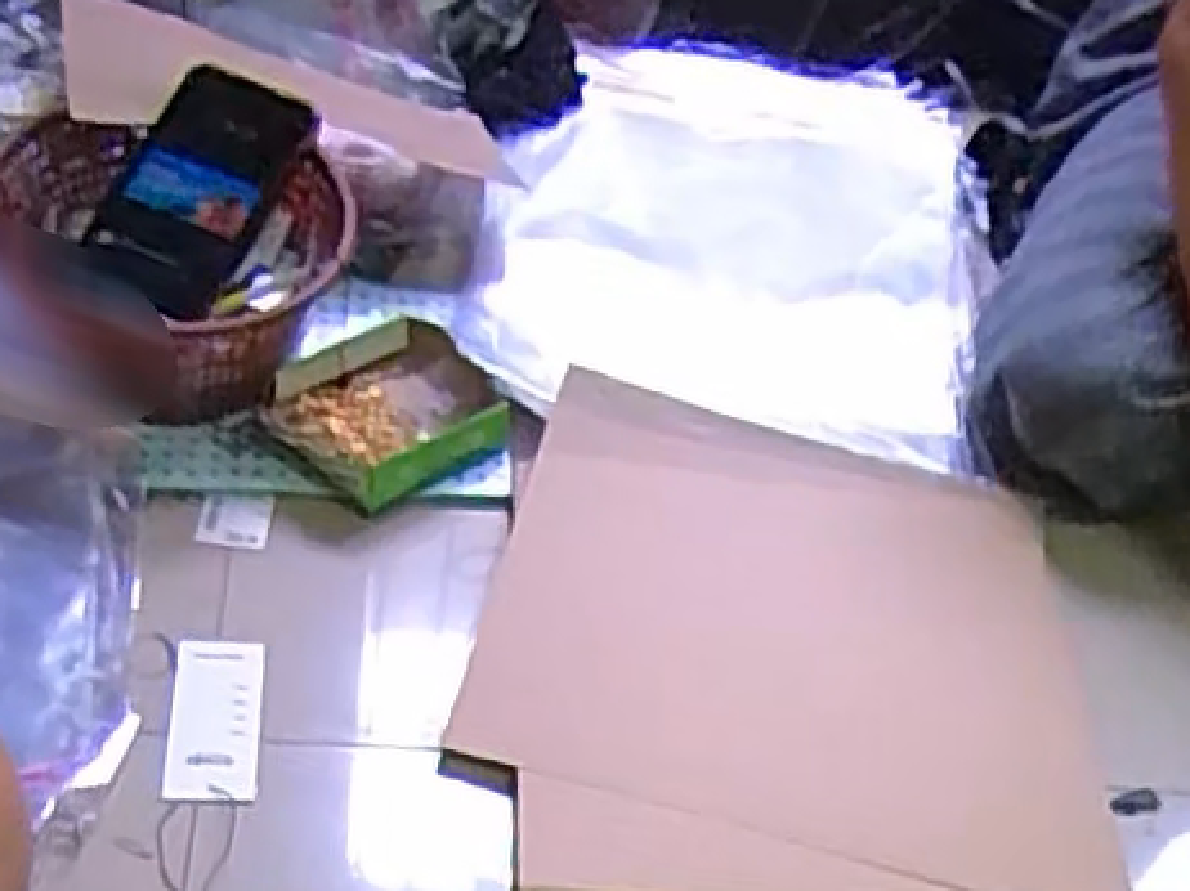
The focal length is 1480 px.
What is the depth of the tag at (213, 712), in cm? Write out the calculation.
Edge pixels: (220, 640), (208, 804)
Actual size ~ 7.4 cm
Apparent size = sqrt((220 - 208)**2 + (804 - 640)**2) = 164 px
Distance = focal length * actual size / apparent size = 1480 * 7.4 / 164 = 66.8 cm
